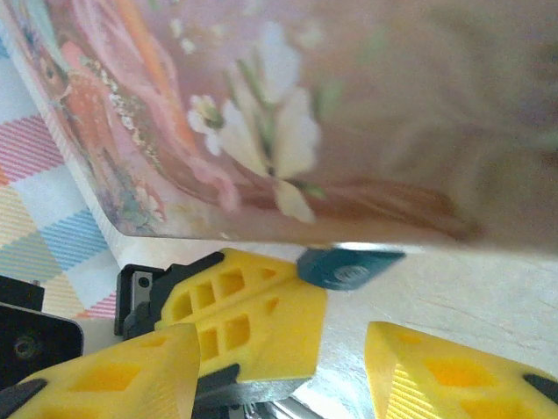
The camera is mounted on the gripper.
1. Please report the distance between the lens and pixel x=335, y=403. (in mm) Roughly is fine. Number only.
280
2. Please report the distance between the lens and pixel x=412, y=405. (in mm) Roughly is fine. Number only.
62
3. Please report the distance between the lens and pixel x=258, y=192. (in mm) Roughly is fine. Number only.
73
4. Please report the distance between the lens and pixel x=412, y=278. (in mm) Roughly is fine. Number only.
165
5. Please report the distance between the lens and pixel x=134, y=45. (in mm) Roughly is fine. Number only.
78
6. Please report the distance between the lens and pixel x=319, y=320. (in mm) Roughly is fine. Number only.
122
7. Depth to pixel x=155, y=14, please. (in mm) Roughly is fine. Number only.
68
